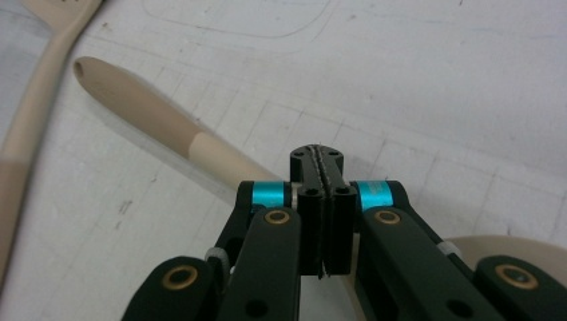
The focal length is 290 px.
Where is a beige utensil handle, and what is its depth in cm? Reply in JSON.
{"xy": [117, 90], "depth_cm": 15.8}
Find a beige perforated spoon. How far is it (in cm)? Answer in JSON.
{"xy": [66, 14], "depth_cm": 22.1}
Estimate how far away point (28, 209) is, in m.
0.173
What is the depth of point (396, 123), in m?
0.117
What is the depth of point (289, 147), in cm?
13.0
